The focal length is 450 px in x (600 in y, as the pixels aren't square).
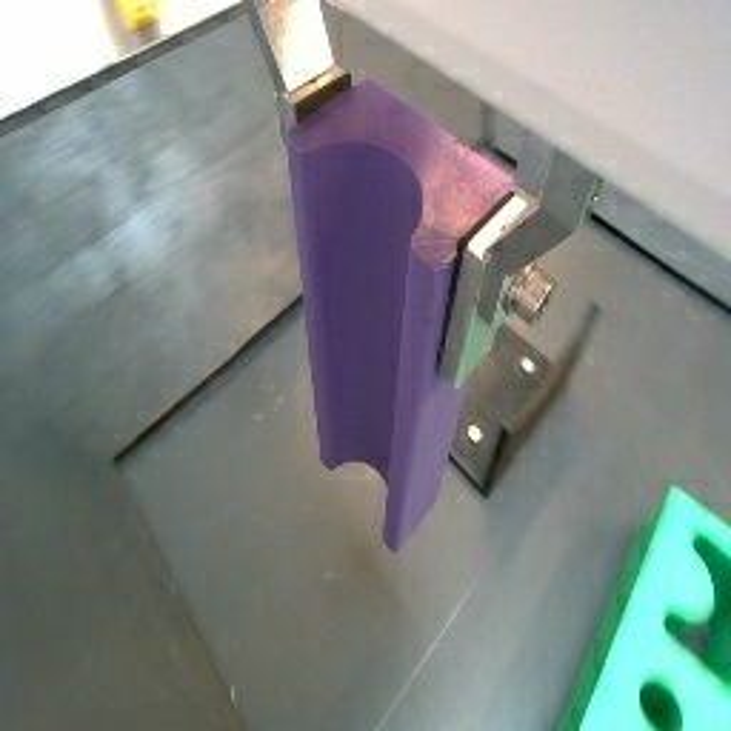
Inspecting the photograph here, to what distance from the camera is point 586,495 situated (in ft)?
1.142

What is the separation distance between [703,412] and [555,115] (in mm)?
411

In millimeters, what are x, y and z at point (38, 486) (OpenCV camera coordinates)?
(-218, 61, 302)

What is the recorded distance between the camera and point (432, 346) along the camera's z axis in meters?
0.134

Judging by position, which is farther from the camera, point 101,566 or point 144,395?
point 144,395

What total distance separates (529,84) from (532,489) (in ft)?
1.045

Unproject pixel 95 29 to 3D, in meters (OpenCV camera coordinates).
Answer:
(-0.241, -0.234, 0.407)

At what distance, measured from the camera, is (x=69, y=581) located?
0.271 metres

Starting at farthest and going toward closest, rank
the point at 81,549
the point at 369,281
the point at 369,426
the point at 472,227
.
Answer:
the point at 81,549 → the point at 369,426 → the point at 369,281 → the point at 472,227

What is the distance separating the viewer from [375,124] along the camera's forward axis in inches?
5.58

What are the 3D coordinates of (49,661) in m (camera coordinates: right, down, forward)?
(-0.163, 0.116, 0.235)

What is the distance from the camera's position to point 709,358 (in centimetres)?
40.5

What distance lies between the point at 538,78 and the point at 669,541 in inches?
11.48

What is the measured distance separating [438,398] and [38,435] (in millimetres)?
320

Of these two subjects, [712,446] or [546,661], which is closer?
[546,661]

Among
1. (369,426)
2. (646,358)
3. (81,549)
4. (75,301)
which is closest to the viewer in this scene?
(369,426)

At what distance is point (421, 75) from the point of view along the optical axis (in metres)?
0.518

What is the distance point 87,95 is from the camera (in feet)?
1.179

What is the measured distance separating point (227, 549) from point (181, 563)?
0.112ft

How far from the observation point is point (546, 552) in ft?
1.078

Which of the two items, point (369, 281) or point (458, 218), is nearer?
point (458, 218)

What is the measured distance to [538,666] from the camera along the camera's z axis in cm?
29.4

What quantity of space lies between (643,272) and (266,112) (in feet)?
1.310
